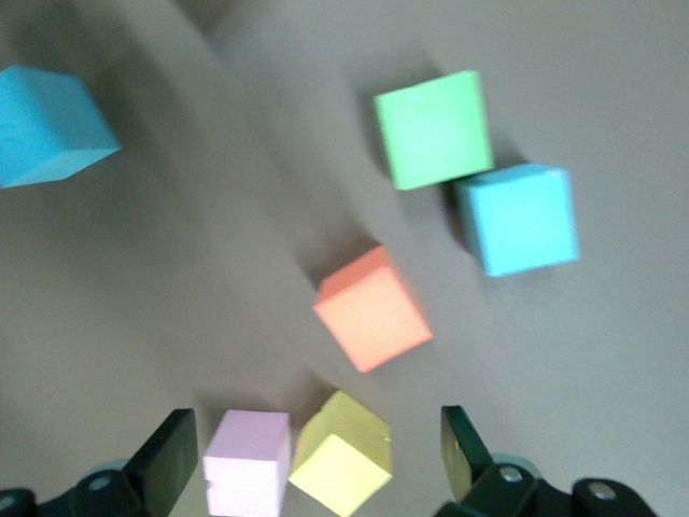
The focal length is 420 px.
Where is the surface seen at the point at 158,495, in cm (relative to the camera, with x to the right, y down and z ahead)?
(-5.4, 6.8, 11.8)

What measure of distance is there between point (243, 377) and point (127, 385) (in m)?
0.113

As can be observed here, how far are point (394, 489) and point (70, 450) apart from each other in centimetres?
32.5

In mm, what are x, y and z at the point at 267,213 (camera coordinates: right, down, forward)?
(-64, -37, 336)

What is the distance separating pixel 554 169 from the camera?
0.857 feet

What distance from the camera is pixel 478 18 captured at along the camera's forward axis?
290 millimetres

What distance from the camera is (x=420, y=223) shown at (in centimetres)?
33.2

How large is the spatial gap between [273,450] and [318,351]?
8.7 cm

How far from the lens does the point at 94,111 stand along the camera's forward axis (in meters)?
0.316

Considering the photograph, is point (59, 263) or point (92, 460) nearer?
point (59, 263)

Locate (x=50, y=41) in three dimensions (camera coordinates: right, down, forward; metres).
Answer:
(-0.224, -0.165, 0.312)

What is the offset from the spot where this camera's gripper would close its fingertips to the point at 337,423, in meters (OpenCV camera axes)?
(0.003, 0.071, 0.168)

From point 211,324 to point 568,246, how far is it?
28.9 centimetres

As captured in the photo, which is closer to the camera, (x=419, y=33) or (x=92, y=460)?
(x=419, y=33)

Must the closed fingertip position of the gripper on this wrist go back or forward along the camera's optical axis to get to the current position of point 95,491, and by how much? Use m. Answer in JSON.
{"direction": "back", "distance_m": 0.065}

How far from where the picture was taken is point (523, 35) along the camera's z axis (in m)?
0.291

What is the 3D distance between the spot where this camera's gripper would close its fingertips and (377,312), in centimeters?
13.4

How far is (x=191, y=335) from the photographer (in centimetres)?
37.0

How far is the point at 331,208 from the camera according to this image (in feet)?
1.090

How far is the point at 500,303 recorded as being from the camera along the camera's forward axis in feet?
1.134

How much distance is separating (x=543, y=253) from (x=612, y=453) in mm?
237

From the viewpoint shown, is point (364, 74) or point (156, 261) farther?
point (156, 261)

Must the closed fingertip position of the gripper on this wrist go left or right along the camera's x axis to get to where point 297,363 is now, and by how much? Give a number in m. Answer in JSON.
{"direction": "left", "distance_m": 0.033}

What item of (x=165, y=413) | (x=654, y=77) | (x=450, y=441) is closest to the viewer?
(x=450, y=441)

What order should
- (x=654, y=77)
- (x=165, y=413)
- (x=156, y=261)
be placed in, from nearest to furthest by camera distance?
1. (x=654, y=77)
2. (x=156, y=261)
3. (x=165, y=413)

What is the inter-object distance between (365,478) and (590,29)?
0.369 meters

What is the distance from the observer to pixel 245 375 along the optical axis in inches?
14.88
